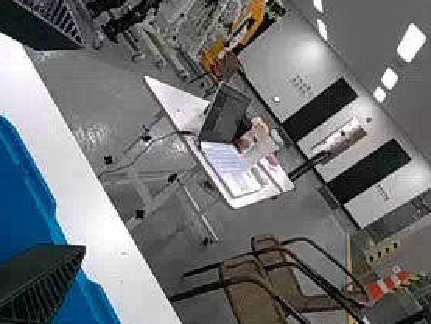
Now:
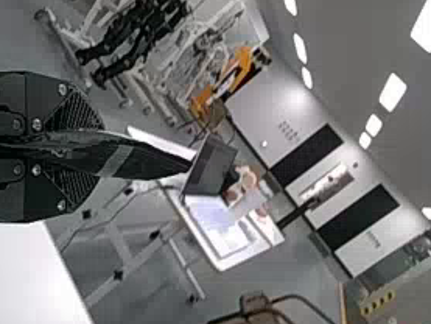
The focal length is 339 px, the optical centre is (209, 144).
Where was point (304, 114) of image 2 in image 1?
[318, 68]
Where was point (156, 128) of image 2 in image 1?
[169, 80]
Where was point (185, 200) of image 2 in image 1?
[201, 145]
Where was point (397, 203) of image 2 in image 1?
[409, 158]
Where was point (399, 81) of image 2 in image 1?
[418, 32]
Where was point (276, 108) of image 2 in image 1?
[289, 61]
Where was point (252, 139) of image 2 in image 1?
[265, 94]
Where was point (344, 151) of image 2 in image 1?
[358, 106]
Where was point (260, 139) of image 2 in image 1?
[273, 94]
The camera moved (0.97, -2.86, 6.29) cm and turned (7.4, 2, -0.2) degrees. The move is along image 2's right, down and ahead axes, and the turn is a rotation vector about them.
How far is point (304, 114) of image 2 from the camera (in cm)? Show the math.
Match in image 1: (318, 68)
Lens distortion: small
With the camera's turn undone = (318, 68) rotated by (-7.4, -2, 0.2) degrees = (303, 114)
Parallax in x = 303 − 304 = -1 px, too small to triangulate
Estimated depth ≈ 884.3 cm
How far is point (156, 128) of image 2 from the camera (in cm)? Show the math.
Match in image 1: (169, 80)
Lens distortion: small
With the camera's turn undone = (169, 80) rotated by (-7.4, -2, 0.2) degrees = (158, 124)
Parallax in y = 124 − 128 = -4 px, too small to triangulate
Estimated depth ≈ 406.7 cm
